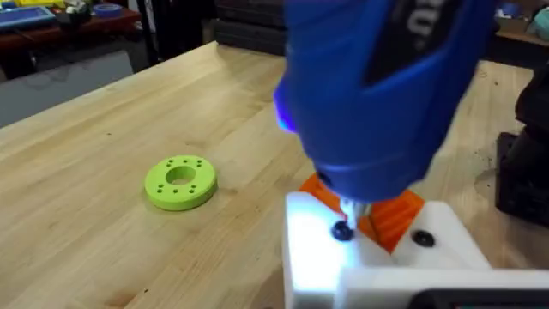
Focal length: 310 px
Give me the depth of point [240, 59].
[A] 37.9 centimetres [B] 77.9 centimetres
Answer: B
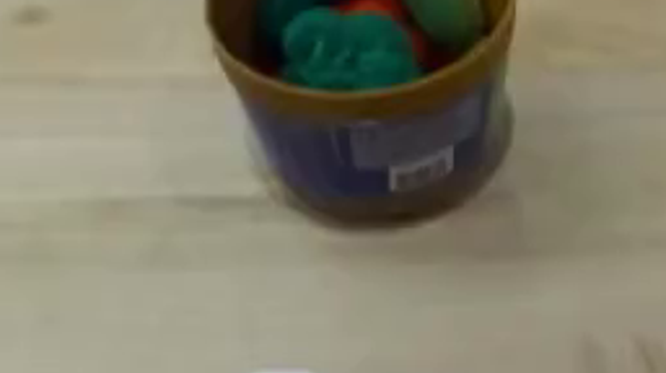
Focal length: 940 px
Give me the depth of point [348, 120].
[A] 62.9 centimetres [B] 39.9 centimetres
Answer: B
